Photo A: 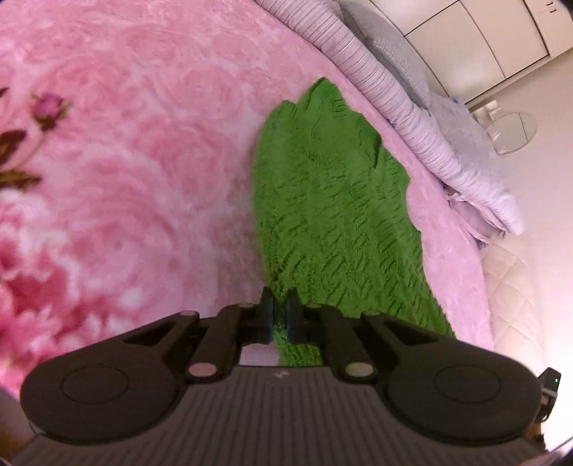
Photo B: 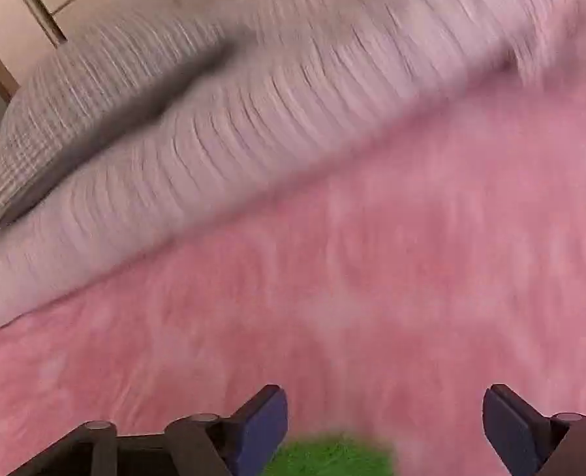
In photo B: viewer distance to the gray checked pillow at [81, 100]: 19.0 inches
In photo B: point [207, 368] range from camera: 13.9 inches
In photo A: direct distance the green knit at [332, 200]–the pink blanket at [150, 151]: 8.3 inches
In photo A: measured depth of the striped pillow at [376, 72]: 24.2 inches
